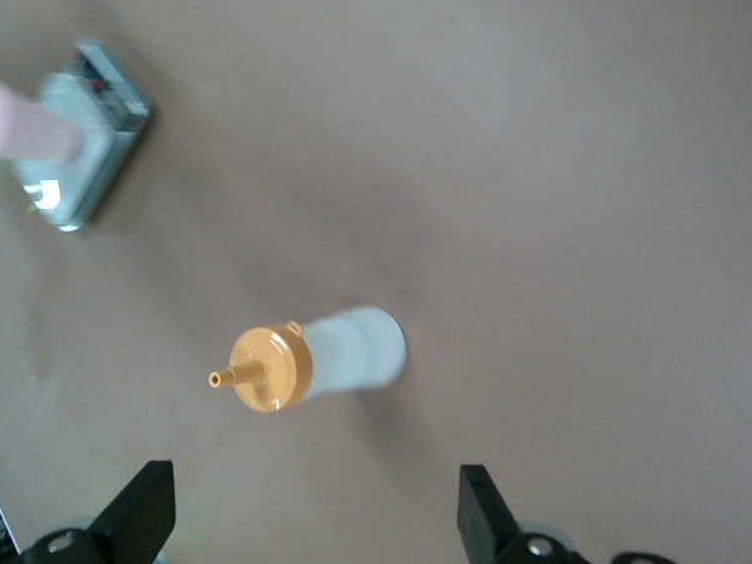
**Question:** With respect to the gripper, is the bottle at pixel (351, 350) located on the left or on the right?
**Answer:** right

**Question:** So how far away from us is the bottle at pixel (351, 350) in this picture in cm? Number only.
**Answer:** 35.0

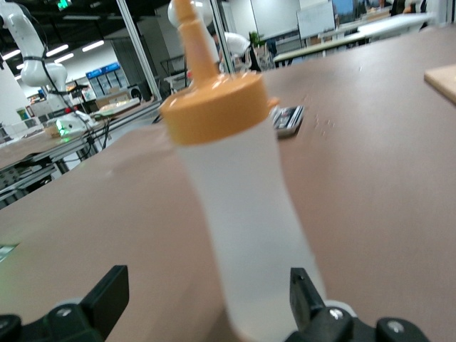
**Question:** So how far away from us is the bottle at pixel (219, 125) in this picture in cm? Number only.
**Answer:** 11.5

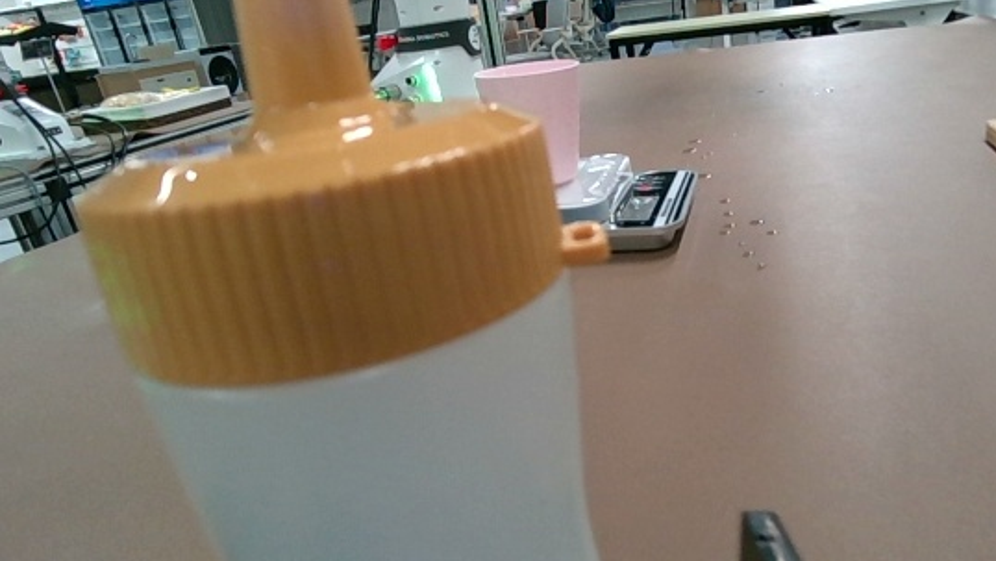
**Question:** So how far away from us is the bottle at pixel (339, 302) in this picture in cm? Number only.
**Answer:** 7.1

